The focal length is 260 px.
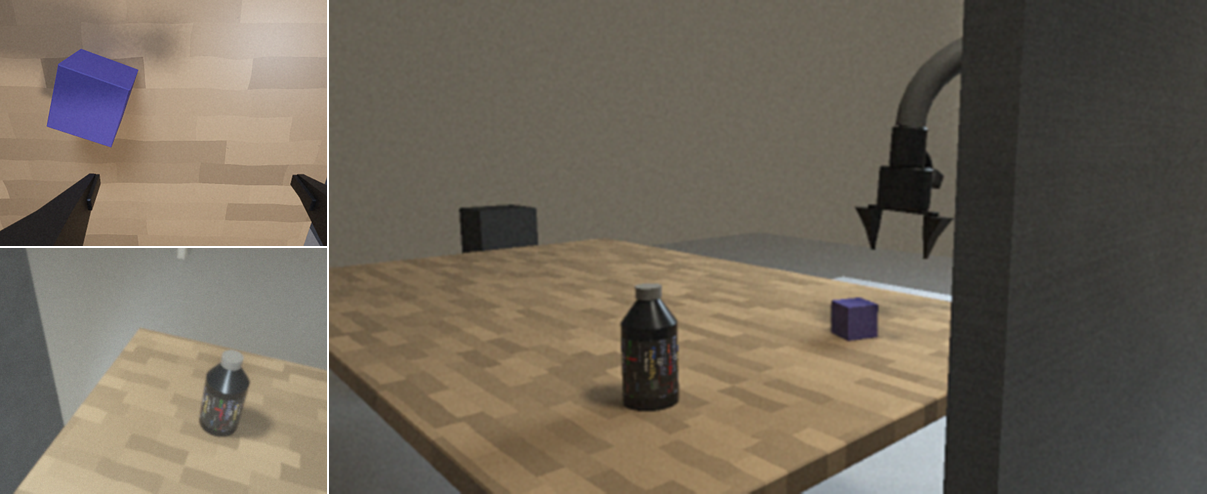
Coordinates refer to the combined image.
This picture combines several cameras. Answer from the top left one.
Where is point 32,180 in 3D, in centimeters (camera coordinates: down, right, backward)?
(6.6, -15.0, -30.0)

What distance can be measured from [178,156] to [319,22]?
0.569 feet

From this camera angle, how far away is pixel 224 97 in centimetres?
24.7

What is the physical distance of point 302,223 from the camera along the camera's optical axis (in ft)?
1.04

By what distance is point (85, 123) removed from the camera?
203mm

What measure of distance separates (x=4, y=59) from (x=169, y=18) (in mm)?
153

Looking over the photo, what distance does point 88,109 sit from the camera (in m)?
0.20

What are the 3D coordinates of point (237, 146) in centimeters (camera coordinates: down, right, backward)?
(2.4, 7.6, -27.1)

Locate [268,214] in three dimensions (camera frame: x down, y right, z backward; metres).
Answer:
(0.107, 0.123, -0.313)

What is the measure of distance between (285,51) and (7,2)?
9.30 inches

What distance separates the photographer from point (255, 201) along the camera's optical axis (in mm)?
304

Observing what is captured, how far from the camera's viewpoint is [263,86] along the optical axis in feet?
0.79

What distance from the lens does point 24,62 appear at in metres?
0.24

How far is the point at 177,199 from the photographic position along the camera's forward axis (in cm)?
30.6

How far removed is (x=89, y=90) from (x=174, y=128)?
102 mm

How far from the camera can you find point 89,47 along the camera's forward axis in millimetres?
229

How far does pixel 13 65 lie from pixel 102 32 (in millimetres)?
89
